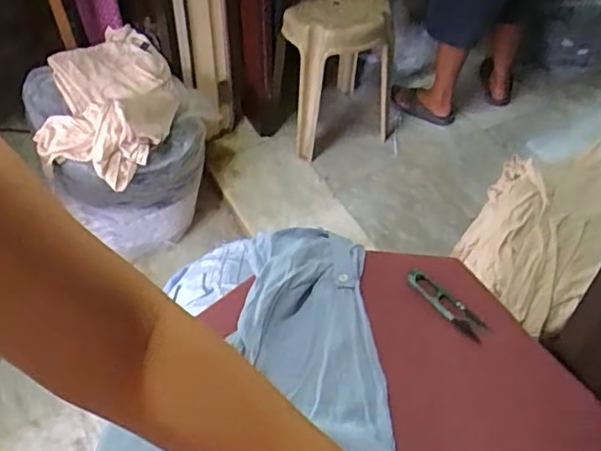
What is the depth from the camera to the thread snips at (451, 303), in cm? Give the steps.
Edge pixels: (408, 272), (480, 332)
Physical size across the view ≈ 9.7 cm
Size in the image = sqrt((480 - 408)^2 + (332 - 272)^2) = 94 px
Focal length ≈ 600 px
Distance from the camera = focal length * physical size / size in the image = 600 * 9.7 / 94 = 61.9 cm
